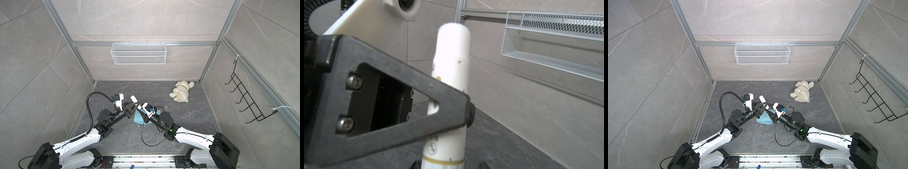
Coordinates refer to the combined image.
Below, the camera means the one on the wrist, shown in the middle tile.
1. How much lateral travel brings the tool tip in line with the white glue stick located at (452, 62)?
Right: 2 millimeters
2. How much more must the gripper move forward for its fingers to be level with the white glue stick located at (452, 62)?
A. 43 millimeters
B. 84 millimeters
C. 12 millimeters
D. 22 millimeters
D. 22 millimeters
3. need the TCP aimed at the white glue stick located at (452, 62), camera frame up or down?
A. up
B. down
A. up
